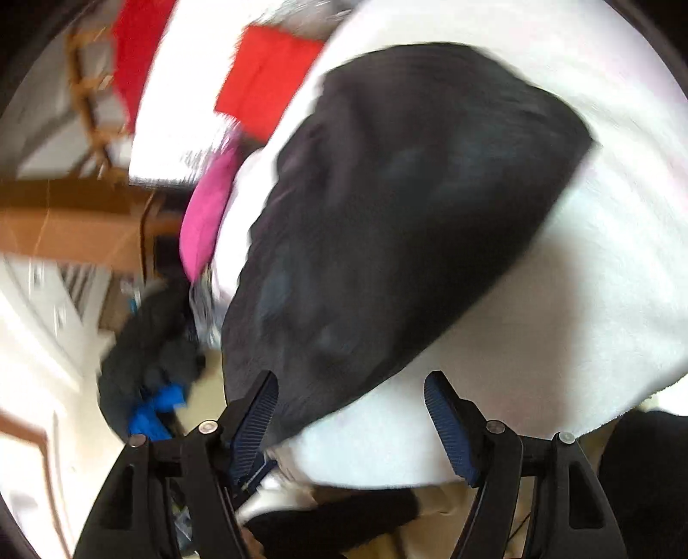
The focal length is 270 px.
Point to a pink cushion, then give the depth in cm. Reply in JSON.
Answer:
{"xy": [206, 215], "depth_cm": 67.8}

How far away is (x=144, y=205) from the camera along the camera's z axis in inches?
34.49

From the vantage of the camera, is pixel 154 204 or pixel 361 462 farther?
pixel 154 204

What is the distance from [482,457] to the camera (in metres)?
0.061

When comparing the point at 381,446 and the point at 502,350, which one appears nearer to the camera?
the point at 502,350

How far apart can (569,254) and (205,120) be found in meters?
1.159

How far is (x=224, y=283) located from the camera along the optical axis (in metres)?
0.848

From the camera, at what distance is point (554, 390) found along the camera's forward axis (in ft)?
0.288

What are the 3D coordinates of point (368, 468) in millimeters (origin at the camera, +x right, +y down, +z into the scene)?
(16, 131, 178)

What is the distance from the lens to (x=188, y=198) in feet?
3.322

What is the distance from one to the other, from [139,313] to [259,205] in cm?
70.0

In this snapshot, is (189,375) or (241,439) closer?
(241,439)

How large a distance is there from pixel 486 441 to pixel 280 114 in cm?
85.3

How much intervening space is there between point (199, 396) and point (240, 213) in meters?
0.651

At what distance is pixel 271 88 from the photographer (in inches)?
22.97

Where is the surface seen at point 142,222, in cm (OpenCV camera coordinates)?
(-88.4, -33.7, 84.4)

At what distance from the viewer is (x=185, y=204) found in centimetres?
100.1

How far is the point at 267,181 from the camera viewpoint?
596 millimetres
